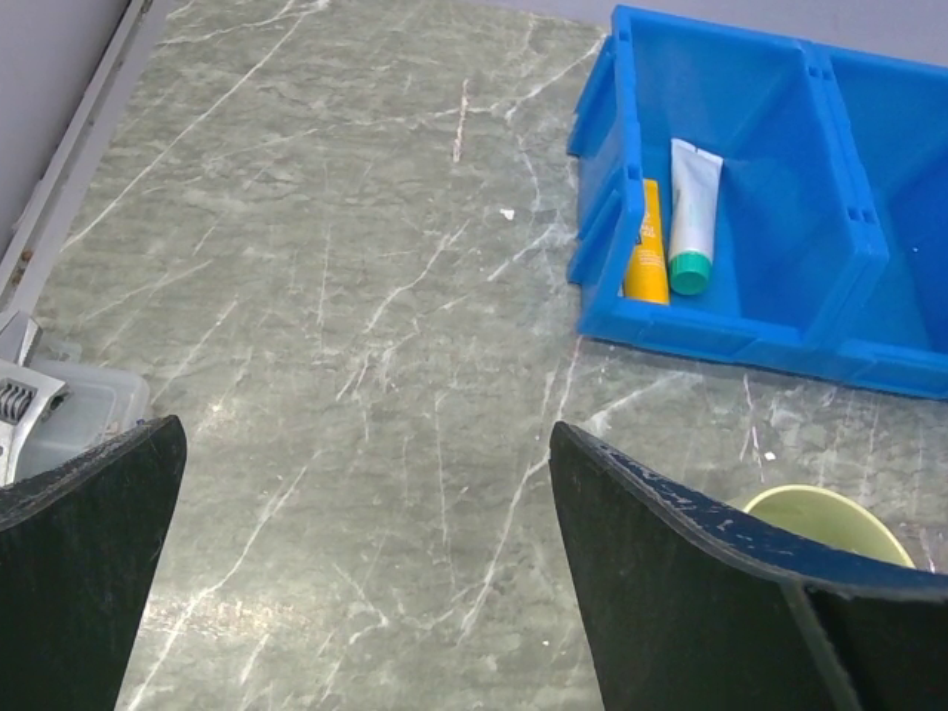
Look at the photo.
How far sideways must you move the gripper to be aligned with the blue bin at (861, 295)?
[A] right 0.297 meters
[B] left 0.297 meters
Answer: [A] right 0.297 meters
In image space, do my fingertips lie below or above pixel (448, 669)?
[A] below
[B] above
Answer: [B] above
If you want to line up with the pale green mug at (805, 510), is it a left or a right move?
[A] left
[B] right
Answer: [B] right
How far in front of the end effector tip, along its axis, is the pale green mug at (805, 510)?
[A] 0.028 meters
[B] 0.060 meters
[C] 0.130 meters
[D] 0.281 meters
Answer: [B] 0.060 meters
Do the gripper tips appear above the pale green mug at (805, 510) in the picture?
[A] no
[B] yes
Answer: [B] yes
